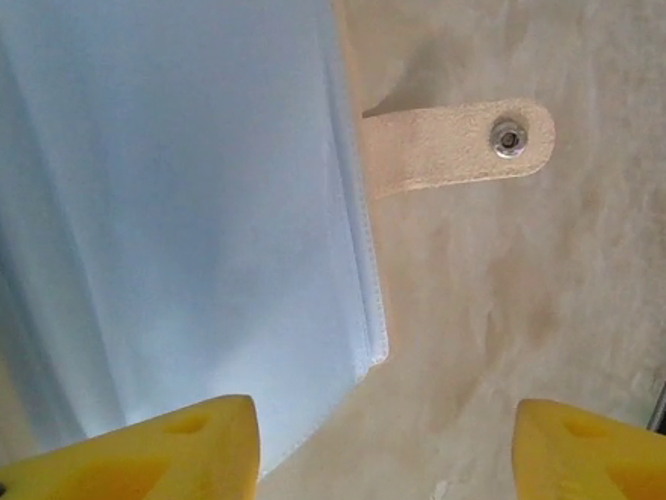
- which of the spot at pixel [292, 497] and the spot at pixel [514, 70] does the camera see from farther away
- The spot at pixel [514, 70].
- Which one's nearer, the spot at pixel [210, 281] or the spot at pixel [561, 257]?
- The spot at pixel [210, 281].
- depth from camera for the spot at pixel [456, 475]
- 19.9 cm.
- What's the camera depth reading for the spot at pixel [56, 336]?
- 9.7 cm.
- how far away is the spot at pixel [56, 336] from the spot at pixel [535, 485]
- 7.5 cm.
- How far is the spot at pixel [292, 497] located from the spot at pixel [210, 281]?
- 6.2 cm.
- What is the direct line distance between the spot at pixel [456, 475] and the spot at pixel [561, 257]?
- 10.5 cm.
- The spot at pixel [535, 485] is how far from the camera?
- 8.3 cm.
